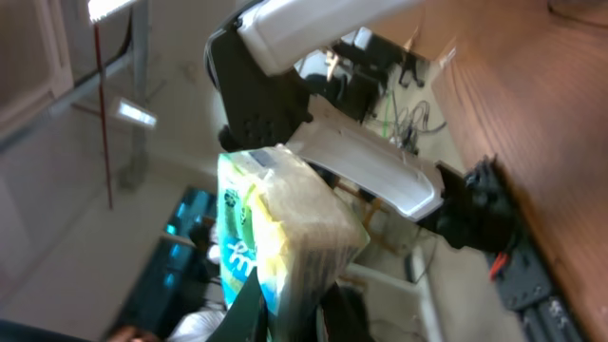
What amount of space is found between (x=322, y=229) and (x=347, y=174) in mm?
293

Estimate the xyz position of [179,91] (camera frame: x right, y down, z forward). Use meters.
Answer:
(-1.564, -0.998, 3.931)

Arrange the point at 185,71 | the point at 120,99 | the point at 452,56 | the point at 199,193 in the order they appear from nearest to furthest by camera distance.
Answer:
the point at 452,56 → the point at 120,99 → the point at 185,71 → the point at 199,193

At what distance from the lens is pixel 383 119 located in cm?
349.1

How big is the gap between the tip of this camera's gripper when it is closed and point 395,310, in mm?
1985

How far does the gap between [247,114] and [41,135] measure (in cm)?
319.2

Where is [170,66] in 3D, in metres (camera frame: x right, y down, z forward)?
(-1.572, -1.234, 3.688)

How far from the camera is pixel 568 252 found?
365 mm

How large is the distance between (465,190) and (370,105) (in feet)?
12.25

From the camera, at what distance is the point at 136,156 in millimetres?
4212

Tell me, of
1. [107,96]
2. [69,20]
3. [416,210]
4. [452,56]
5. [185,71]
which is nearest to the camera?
[416,210]

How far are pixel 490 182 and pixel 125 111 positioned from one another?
386.3 centimetres

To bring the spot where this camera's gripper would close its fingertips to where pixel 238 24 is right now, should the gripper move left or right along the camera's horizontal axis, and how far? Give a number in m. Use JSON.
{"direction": "left", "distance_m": 0.053}

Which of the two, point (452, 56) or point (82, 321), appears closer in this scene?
point (452, 56)

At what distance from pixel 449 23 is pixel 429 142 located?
1662 millimetres

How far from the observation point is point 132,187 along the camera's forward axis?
165.12 inches

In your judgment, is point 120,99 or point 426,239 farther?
point 120,99

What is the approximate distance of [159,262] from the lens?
390.3cm

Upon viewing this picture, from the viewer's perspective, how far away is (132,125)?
3952mm

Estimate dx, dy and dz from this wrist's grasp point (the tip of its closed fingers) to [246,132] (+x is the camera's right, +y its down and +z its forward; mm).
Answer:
(-56, -73, 220)

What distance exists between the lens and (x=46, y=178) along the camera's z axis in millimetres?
2833

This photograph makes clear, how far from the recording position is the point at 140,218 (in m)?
4.02

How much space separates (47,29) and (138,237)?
2.76 metres

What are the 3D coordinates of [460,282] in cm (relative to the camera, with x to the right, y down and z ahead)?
(80.5, 57.2, 155.0)

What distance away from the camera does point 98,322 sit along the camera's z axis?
320.1cm

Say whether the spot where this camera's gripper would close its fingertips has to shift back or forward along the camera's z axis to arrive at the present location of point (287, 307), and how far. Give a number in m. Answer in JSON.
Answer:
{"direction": "back", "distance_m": 0.026}
